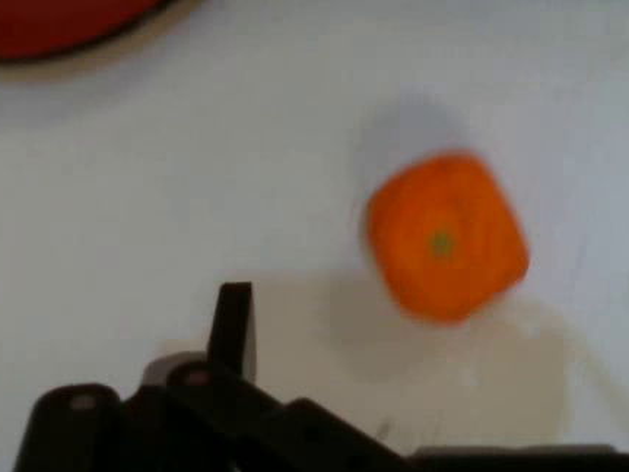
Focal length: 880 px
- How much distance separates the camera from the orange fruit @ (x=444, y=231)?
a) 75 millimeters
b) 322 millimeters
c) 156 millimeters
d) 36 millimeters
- b
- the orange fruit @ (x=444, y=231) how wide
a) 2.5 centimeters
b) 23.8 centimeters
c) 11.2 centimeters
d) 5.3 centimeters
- d
